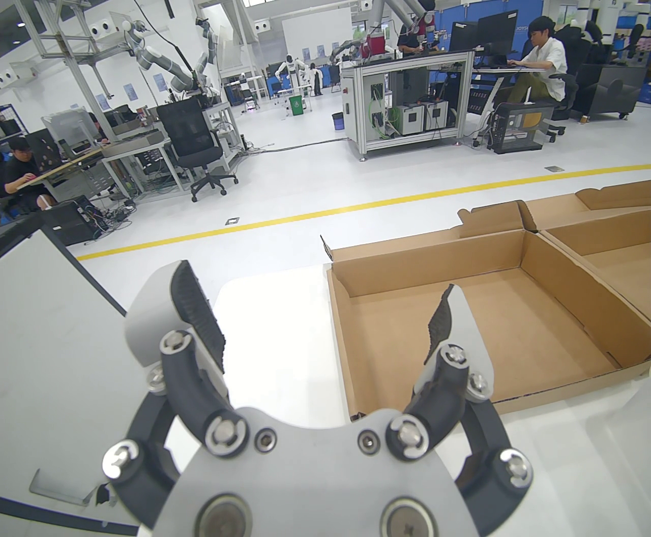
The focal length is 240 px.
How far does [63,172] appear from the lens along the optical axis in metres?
2.864

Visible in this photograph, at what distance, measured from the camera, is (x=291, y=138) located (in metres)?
4.252

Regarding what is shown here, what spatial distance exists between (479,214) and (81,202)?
3799 millimetres

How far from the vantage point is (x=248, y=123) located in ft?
17.893

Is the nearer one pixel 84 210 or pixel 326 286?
pixel 326 286

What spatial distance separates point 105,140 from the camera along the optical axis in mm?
3328

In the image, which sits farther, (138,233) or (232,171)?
(232,171)

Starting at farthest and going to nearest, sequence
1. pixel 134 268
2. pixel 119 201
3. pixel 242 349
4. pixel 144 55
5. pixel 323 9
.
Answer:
pixel 323 9
pixel 119 201
pixel 144 55
pixel 134 268
pixel 242 349

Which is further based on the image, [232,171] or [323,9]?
[323,9]

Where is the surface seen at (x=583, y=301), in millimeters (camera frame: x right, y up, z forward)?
(338, -36, 284)

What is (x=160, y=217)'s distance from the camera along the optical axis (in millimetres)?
2767

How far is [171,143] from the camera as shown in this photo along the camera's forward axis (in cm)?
298.8

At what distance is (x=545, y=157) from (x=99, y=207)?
5.403m

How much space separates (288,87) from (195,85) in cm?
337.8

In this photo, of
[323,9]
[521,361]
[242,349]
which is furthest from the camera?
[323,9]

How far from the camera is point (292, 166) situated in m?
3.257

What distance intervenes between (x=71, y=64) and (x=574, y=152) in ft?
19.790

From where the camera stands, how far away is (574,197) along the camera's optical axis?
1.869ft

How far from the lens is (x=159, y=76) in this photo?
3.502 metres

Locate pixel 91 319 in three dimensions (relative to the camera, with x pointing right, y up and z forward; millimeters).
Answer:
(-440, -91, 450)

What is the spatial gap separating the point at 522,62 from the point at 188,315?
3.661 meters

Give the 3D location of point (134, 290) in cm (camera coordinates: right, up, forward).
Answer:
(-139.4, -13.6, 179.6)

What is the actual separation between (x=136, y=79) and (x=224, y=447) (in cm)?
551.6
